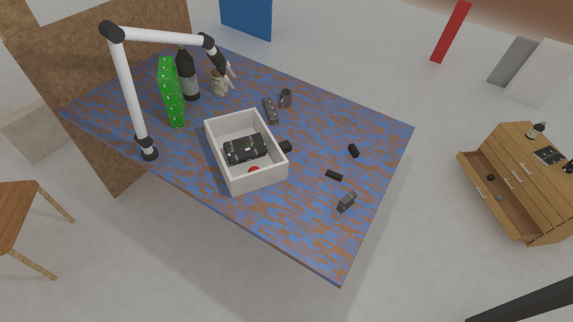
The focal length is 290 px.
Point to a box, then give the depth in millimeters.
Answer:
(245,149), 1337 millimeters

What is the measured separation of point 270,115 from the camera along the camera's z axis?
5.061 feet

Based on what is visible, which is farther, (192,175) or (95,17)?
(95,17)

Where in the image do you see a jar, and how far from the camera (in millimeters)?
(219, 84), 1594 millimeters

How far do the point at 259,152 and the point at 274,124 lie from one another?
26.5 cm

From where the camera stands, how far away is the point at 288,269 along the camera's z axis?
6.246ft

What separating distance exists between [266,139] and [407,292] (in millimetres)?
1353

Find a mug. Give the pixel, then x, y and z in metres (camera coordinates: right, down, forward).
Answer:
(284,99), at (-0.009, -0.336, 1.605)

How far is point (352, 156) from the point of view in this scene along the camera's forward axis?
1.454 m

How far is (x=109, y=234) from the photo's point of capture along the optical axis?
197.2cm

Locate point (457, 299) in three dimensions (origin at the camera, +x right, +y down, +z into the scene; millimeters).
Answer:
(1081, 875, 1861)

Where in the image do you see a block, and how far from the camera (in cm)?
(353, 151), 143.1 cm

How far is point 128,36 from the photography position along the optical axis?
97.2 cm

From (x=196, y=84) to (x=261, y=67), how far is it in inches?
19.14

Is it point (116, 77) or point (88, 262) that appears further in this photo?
point (88, 262)

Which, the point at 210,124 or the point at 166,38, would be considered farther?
the point at 210,124

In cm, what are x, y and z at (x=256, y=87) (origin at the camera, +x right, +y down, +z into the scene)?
(-18.0, -43.4, 174.6)

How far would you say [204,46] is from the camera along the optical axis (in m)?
1.216

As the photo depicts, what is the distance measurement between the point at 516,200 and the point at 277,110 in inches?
78.68

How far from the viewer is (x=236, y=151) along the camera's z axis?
52.15 inches

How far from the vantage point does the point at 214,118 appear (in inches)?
54.48
